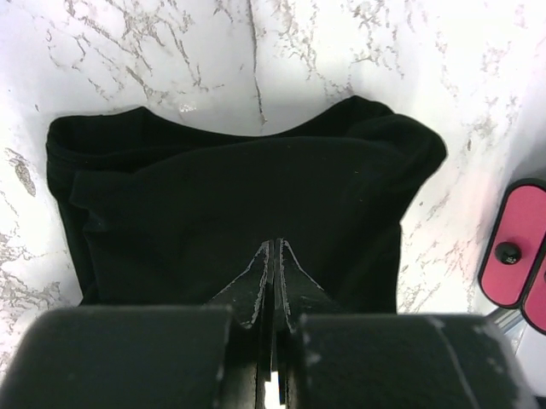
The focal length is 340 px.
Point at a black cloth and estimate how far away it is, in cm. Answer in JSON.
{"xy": [169, 204], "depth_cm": 17.3}
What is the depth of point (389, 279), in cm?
26.0
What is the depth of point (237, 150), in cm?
17.4
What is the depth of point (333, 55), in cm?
22.8
